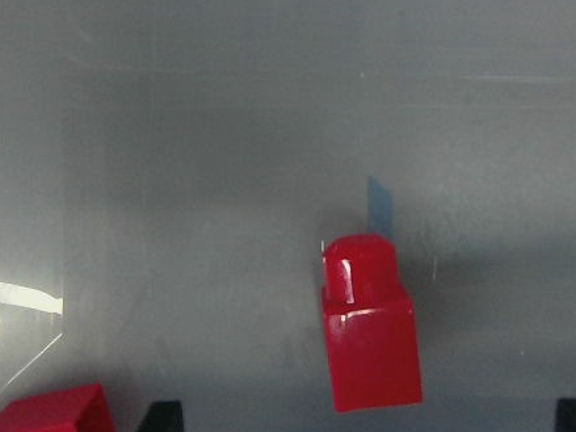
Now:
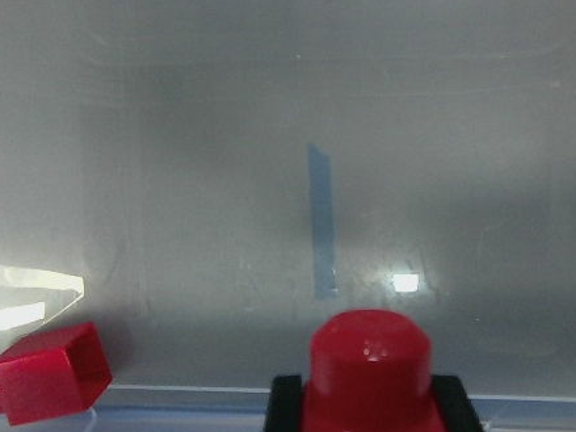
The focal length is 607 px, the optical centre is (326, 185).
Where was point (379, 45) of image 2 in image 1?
[458, 66]
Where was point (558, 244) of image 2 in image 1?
out of view
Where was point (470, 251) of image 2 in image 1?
[547, 303]
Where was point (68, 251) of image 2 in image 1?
[73, 296]
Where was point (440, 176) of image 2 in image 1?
[518, 218]
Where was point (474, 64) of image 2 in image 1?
[562, 94]
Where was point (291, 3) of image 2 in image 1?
[359, 12]
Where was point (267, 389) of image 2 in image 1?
out of view
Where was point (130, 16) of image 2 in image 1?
[165, 17]
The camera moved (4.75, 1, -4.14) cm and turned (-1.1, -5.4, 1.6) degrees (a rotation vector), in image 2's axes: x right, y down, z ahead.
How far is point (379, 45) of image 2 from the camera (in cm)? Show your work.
In image 1: (458, 66)
Lens distortion: small
With the camera's turn undone = (458, 66) rotated by (1.1, 5.4, -1.6) degrees = (516, 46)
Disparity in x = 516 − 379 = 137 px
Pixels from centre = 516 − 326 = 190 px
Depth = (focal length × move right − pixels from centre × move ahead) ÷ disparity = (607 × 4.75 − 190 × (-4.14)) ÷ 137 = (2883.25 − (-786.6)) ÷ 137 = 3669.85 ÷ 137 = 26.8 cm
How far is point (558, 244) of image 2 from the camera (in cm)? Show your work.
In image 1: out of view, so can't triangulate
Estimated depth ≈ 27.5 cm
